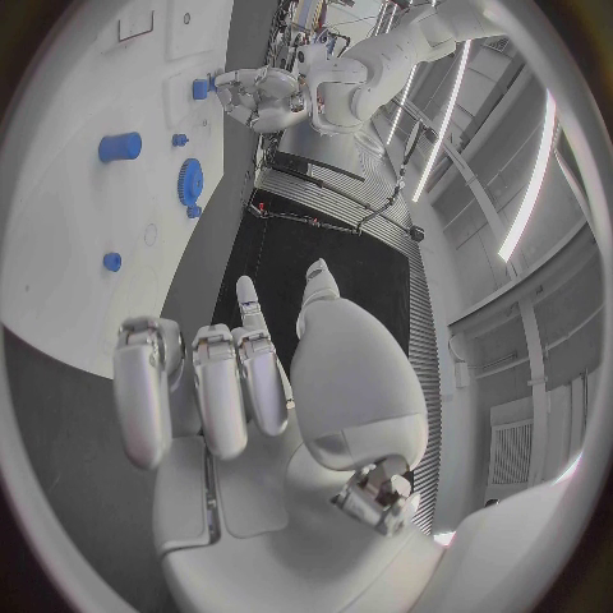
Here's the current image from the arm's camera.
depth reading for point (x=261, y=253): 89.8 cm
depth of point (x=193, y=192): 21.2 cm
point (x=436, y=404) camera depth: 98.9 cm
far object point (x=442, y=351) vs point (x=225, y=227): point (x=442, y=351)
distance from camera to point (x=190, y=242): 28.7 cm
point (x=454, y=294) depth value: 156.7 cm
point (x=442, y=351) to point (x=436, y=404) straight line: 50.7 cm
